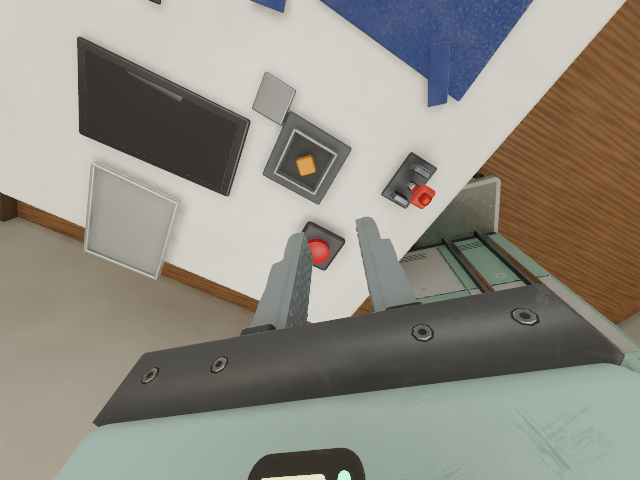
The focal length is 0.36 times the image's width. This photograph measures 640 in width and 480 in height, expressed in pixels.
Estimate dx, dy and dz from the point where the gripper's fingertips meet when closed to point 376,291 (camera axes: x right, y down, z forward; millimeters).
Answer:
(12, 19, -63)

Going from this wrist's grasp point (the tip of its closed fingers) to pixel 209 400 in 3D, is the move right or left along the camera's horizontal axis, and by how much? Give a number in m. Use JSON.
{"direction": "left", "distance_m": 0.033}

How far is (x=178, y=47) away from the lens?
14.82 inches

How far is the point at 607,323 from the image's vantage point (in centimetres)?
66.1

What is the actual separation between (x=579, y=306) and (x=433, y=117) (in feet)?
2.480

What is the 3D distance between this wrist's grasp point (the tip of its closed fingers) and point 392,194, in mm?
324

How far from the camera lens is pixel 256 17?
356 millimetres

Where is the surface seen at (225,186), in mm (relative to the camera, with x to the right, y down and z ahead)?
(-178, -101, 470)

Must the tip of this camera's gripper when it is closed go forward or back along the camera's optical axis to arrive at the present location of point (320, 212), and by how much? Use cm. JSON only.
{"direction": "forward", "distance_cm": 34.7}

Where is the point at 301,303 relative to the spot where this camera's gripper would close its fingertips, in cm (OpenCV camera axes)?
(-1.6, 2.8, -4.3)

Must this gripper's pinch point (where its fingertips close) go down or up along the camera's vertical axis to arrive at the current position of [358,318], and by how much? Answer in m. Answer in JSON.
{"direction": "down", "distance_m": 0.021}

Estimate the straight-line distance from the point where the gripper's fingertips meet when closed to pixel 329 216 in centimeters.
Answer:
35.4

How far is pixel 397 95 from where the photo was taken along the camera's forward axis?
396 millimetres

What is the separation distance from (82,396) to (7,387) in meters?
0.223

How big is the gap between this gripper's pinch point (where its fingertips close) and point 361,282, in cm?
45.0

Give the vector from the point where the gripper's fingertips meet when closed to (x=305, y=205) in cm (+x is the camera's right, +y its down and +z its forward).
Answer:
(-3.7, -6.8, 34.1)

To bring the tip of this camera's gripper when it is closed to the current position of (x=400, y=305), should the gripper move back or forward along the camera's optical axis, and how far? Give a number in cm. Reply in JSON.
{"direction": "back", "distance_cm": 7.4}

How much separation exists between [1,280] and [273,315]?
5.743 feet

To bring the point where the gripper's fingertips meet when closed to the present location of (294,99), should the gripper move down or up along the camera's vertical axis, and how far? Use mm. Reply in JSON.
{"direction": "up", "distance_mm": 228}

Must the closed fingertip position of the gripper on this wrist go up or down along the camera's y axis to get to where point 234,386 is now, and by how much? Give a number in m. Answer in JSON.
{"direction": "down", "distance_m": 0.034}
